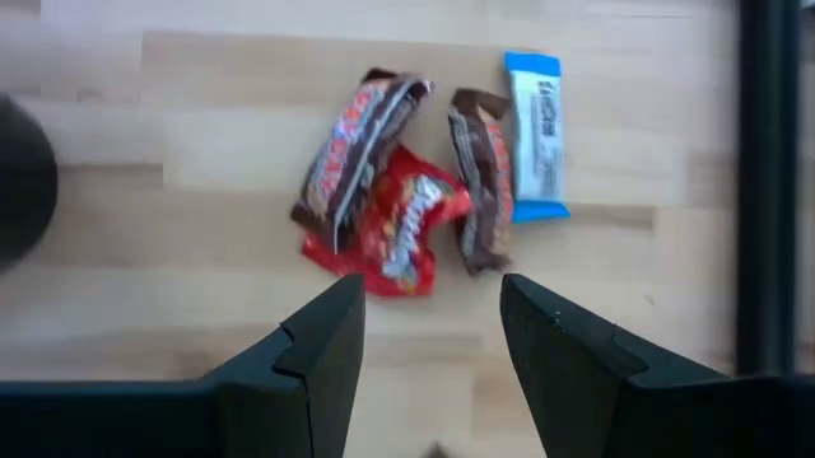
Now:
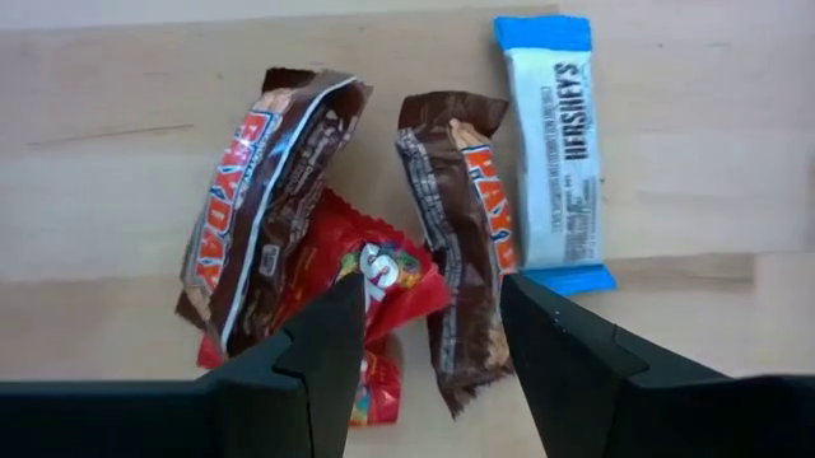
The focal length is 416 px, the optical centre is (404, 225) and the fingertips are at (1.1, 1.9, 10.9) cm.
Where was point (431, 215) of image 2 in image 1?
[464, 158]
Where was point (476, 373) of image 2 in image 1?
[487, 259]
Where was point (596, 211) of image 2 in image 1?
[560, 170]
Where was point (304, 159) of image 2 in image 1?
[394, 120]
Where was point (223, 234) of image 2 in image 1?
[341, 161]
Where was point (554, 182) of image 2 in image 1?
[536, 148]
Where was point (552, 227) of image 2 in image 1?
[533, 174]
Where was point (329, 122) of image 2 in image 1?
[408, 100]
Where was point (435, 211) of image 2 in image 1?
[467, 155]
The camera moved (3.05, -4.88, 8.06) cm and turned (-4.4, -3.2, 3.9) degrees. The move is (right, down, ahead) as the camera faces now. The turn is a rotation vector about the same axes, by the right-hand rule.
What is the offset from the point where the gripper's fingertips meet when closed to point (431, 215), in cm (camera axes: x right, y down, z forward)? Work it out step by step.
In image 1: (464, 158)
Lens distortion: small
Corrected for the turn = (464, 158) rotated by (4.4, 3.2, -3.9) degrees = (483, 119)
Disparity in y = 119 − 215 = -96 px
Pixels from centre = 119 − 225 = -106 px
Depth = (focal length × move down − pixels from centre × move ahead) ÷ disparity = (416 × (-4.88) − (-106) × 8.06) ÷ (-96) = (-2030.08 − (-854.36)) ÷ (-96) = -1175.72 ÷ (-96) = 12.2 cm
Right of the camera = (x − centre x) × depth ÷ focal length = (431 − 404) × 12.2 ÷ 416 = 0.8 cm
Down from the camera = (y − centre y) × depth ÷ focal length = (215 − 225) × 12.2 ÷ 416 = -0.3 cm
Offset = (right, down, depth) − fingertips = (0.8, -0.3, 12.2) − (1.1, 1.9, 10.9) = (-0.3, -2.2, 1.3) cm
If I closed now, would that point be between the fingertips? no
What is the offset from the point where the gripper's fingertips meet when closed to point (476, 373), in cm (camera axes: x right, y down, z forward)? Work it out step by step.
In image 1: (487, 259)
Lens distortion: small
Corrected for the turn = (487, 259) rotated by (4.4, 3.2, -3.9) degrees = (512, 221)
Disparity in y = 221 − 373 = -152 px
Pixels from centre = 221 − 225 = -4 px
Depth = (focal length × move down − pixels from centre × move ahead) ÷ disparity = (416 × (-4.88) − (-4) × 8.06) ÷ (-152) = (-2030.08 − (-32.24)) ÷ (-152) = -1997.84 ÷ (-152) = 13.1 cm
Right of the camera = (x − centre x) × depth ÷ focal length = (476 − 404) × 13.1 ÷ 416 = 2.3 cm
Down from the camera = (y − centre y) × depth ÷ focal length = (373 − 225) × 13.1 ÷ 416 = 4.7 cm
Offset = (right, down, depth) − fingertips = (2.3, 4.7, 13.1) − (1.1, 1.9, 10.9) = (1.2, 2.8, 2.2) cm
If I closed now, would that point be between the fingertips? no
